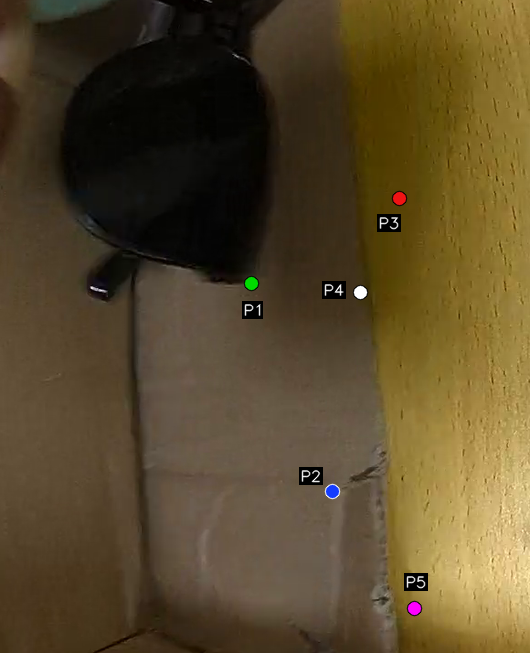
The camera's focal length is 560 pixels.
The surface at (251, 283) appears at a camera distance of 167 mm.
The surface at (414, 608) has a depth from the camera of 135 mm.
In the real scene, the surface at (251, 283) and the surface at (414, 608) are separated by 104 mm, point to point.
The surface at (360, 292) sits 146 mm from the camera.
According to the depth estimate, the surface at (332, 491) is 150 mm from the camera.
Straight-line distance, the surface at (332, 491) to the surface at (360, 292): 55 mm.
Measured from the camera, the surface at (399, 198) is 138 mm away.
